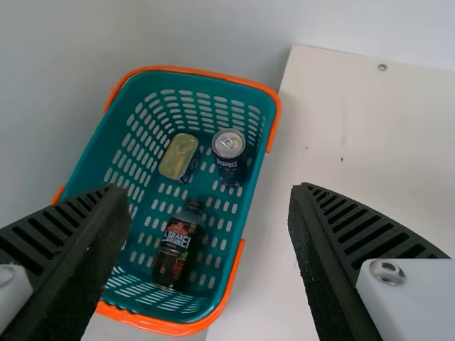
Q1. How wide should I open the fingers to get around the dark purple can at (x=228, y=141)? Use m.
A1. 0.05 meters

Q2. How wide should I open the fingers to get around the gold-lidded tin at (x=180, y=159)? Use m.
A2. 0.07 meters

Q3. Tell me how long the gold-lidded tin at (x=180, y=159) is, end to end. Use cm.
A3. 10 centimeters

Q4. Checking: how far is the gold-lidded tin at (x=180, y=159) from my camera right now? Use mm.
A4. 565 millimeters

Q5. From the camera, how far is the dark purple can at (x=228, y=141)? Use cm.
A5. 45 centimeters

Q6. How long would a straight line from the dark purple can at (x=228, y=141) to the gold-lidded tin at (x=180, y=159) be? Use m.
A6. 0.15 meters

